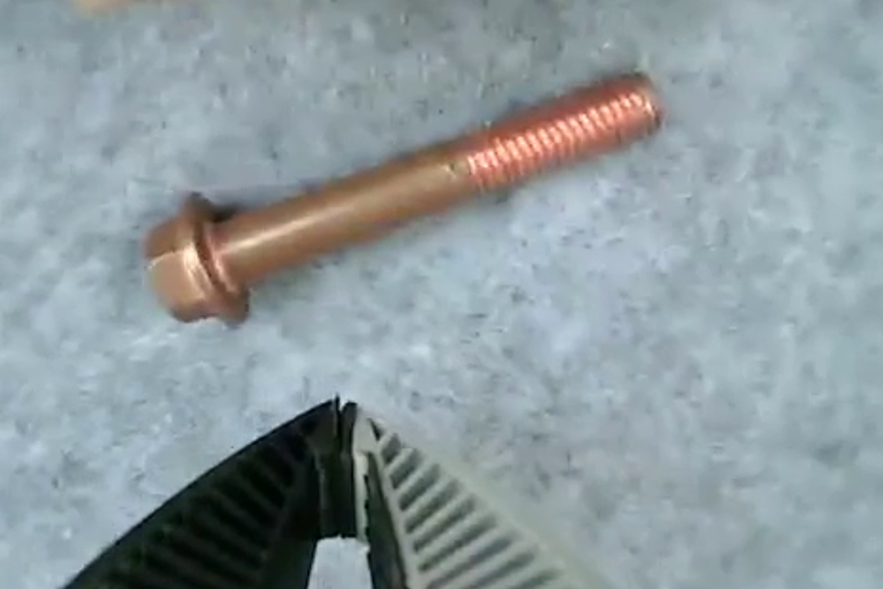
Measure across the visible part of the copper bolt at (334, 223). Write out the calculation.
Real span ~ 7.5 cm
Edge pixels: (151, 277), (651, 132)
Span in the image = sqrt((651 - 151)**2 + (277 - 132)**2) = 521 px
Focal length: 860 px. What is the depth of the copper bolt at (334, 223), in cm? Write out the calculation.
Depth = focal length * real span / span in the image = 860 * 7.5 / 521 = 12.4 cm
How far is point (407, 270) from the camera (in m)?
0.134
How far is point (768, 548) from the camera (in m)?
0.153
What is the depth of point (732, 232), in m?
0.130
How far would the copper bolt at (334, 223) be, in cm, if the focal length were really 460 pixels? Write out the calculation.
Depth = focal length * real span / span in the image = 460 * 7.5 / 521 = 6.6 cm
